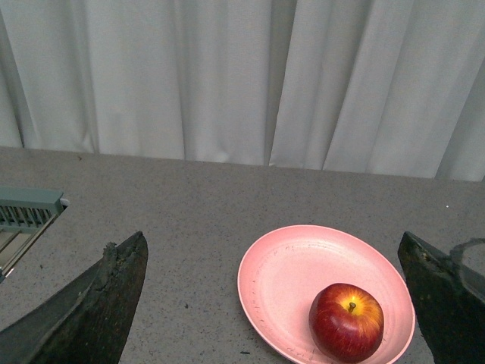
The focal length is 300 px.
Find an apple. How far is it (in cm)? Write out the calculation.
Pixel: (347, 321)
Edge pixels: (309, 323), (383, 323)
Span in pixels = 383 - 309 = 74 px
Physical span ≈ 7.5 cm
Depth = focal length × physical span / span in pixels = 300 × 7.5 / 74 = 30.4 cm
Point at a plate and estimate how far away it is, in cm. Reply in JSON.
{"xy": [288, 273], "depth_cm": 43.8}
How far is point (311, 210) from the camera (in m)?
0.58
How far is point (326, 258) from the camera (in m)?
0.46
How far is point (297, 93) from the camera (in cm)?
60.6
